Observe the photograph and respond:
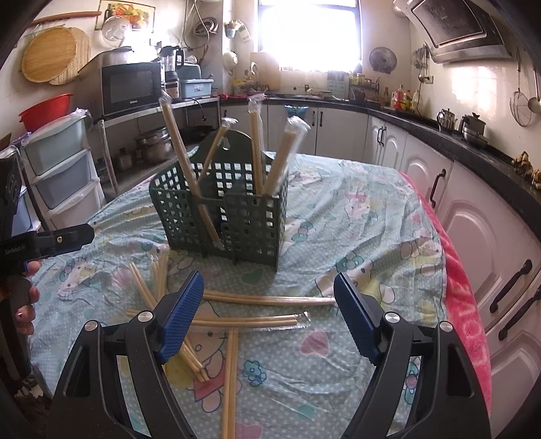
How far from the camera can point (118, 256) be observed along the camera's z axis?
277mm

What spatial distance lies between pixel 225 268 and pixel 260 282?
5.3cm

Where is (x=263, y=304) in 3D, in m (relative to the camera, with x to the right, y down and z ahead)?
(-0.006, 0.093, 0.221)

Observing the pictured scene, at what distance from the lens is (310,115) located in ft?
4.810

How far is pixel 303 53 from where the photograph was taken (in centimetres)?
162.4

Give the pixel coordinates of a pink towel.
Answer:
(467, 321)

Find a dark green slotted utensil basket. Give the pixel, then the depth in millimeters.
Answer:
(223, 209), 238 millimeters

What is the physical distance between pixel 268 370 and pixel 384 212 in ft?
1.169

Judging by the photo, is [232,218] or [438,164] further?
[438,164]

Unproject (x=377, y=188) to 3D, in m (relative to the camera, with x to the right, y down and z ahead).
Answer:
(0.267, -0.081, 0.455)

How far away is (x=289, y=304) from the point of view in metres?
0.218

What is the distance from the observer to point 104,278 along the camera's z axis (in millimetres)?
236

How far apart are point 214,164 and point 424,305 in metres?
0.347

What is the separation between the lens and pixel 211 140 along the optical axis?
0.260 m

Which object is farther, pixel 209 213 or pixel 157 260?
pixel 157 260

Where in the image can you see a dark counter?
[482, 162]

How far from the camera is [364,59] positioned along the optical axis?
143.5 centimetres

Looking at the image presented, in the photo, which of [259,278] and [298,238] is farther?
[298,238]

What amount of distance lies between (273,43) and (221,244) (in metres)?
2.383

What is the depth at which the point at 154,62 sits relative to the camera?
0.742 meters
